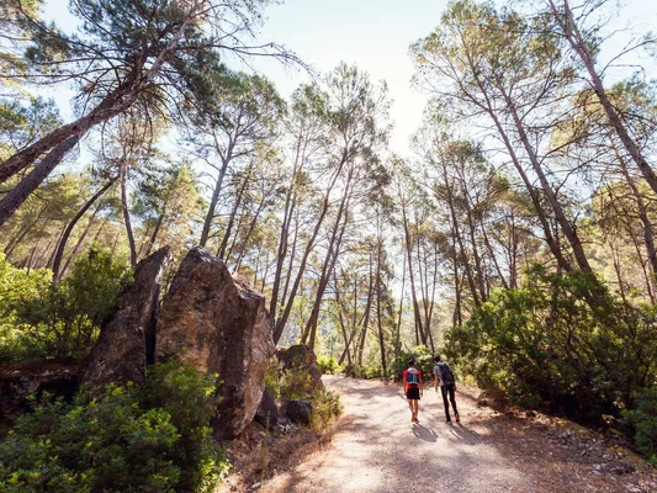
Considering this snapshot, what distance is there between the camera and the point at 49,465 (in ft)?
9.11

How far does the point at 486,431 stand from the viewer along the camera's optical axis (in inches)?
255

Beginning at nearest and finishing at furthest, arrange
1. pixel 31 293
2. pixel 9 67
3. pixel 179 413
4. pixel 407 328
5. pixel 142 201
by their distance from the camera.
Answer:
pixel 179 413
pixel 31 293
pixel 9 67
pixel 142 201
pixel 407 328

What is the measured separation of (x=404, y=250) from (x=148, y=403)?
19.2 m

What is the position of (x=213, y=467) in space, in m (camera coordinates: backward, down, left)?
(-3.85, 2.80, 1.44)

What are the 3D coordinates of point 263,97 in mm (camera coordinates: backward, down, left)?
(-13787, -6762, 2945)

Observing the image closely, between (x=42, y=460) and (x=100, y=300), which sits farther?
(x=100, y=300)

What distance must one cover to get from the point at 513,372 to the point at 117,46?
1181 cm

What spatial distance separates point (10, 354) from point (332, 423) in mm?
7114

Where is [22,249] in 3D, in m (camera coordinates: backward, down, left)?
(-26.13, 0.26, 25.81)

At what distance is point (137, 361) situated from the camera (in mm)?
4682

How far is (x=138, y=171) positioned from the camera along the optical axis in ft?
43.6

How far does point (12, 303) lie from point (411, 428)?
8.08 metres

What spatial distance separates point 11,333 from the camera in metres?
4.75

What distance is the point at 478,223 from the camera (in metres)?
14.4

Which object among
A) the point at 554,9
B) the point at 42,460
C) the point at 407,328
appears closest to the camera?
the point at 42,460

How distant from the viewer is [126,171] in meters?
12.3

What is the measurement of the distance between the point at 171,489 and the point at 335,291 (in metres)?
14.2

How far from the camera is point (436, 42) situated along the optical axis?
34.7 feet

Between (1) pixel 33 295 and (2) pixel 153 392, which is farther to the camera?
(1) pixel 33 295

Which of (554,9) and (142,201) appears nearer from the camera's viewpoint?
(554,9)

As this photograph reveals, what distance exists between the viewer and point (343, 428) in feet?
26.1

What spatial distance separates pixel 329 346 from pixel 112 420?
200 feet
